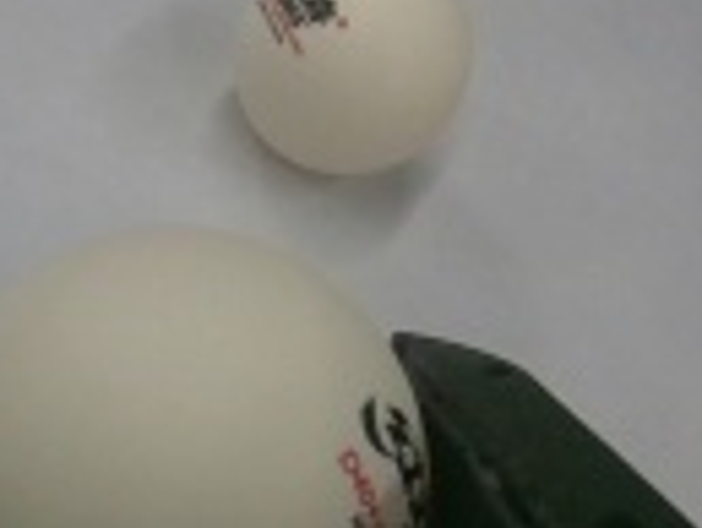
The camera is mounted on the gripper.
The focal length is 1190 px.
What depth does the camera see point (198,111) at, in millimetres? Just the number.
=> 220
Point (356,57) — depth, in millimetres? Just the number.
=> 196
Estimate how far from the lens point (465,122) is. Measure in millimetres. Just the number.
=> 251
